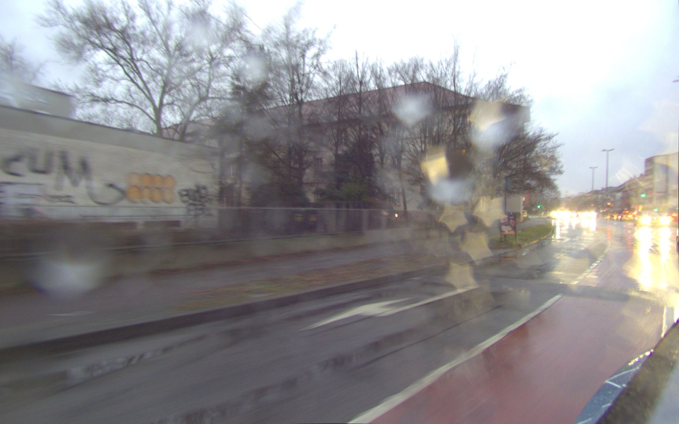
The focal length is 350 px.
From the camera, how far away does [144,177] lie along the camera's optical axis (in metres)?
18.8

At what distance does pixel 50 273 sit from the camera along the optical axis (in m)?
5.92

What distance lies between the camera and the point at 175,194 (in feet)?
66.7

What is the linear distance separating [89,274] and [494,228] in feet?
79.6

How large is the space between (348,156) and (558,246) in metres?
15.9

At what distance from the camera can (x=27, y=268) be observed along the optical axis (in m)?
5.69

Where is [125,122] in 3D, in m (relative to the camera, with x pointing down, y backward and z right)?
(-8.27, -35.11, -20.91)

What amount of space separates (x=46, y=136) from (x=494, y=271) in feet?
59.2

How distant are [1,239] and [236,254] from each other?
4247mm

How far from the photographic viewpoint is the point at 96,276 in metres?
6.41

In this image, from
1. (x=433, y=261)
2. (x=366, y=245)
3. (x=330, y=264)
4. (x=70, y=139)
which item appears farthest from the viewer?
(x=70, y=139)

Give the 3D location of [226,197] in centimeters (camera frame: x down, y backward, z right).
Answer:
(-29, -1046, -323)

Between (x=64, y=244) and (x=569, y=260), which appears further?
(x=569, y=260)

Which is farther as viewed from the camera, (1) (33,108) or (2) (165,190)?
(2) (165,190)

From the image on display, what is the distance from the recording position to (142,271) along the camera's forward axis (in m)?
7.01

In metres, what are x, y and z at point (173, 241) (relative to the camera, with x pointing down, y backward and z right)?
(0.72, -7.81, -3.59)

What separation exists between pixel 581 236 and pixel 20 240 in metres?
24.1

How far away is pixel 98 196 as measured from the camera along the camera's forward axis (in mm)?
16788

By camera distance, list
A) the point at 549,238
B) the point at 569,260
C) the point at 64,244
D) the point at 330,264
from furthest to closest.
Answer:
the point at 549,238, the point at 569,260, the point at 330,264, the point at 64,244

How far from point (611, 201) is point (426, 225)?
77384mm

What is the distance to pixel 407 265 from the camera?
8.70 meters

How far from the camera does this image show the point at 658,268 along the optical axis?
881 cm

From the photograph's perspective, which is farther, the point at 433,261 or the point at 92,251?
the point at 433,261
